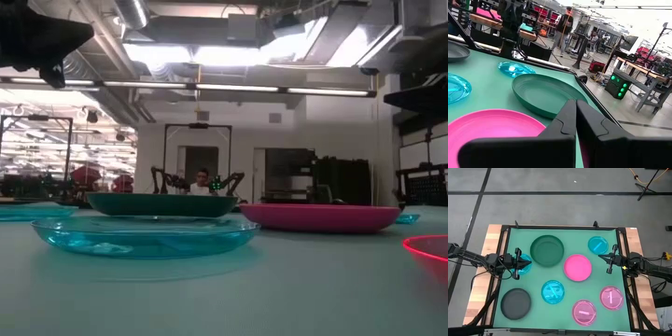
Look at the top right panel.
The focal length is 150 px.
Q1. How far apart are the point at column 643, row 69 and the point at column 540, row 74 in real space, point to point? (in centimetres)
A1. roughly 309.8 cm

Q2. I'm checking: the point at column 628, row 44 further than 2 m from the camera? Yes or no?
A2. yes

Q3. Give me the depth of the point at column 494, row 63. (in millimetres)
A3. Roughly 632 mm.

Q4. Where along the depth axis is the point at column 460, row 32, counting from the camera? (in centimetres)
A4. Its depth is about 65.4 cm.

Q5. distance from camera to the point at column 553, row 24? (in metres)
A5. The camera is 4.618 m from the point at column 553, row 24.

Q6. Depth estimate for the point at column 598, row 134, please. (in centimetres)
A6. It's roughly 6.1 cm from the lens.

